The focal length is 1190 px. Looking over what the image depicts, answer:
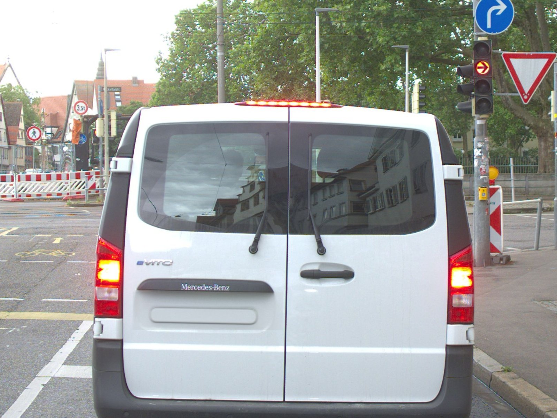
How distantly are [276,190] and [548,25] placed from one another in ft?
147

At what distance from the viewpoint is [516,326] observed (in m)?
11.2

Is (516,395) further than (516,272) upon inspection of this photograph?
No

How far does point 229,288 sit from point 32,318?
22.6 ft

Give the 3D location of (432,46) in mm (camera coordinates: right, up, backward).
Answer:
(6453, 6740, -49920)

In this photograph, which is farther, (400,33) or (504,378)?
(400,33)

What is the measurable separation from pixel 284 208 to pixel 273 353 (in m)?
0.66

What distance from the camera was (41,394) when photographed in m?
8.22

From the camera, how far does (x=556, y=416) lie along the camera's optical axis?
7.30 metres

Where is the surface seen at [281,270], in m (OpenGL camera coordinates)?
(0.02, -0.28, -5.43)

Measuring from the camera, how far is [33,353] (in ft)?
32.7

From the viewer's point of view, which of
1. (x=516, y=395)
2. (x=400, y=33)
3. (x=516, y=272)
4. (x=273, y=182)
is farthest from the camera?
(x=400, y=33)

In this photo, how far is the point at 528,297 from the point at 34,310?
5.67 meters

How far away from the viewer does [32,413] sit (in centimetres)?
763

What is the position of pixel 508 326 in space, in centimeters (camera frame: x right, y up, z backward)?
(215, -110, -1120)

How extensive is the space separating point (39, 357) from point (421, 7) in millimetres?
34033

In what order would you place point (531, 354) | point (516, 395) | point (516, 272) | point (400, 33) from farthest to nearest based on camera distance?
point (400, 33)
point (516, 272)
point (531, 354)
point (516, 395)

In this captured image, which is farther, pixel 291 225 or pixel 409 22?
pixel 409 22

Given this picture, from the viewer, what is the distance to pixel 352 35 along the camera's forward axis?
44.4m

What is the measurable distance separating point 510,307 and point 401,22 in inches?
1187

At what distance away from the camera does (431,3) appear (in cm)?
4304

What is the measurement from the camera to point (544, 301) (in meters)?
13.5

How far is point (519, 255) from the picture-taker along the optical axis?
2050cm
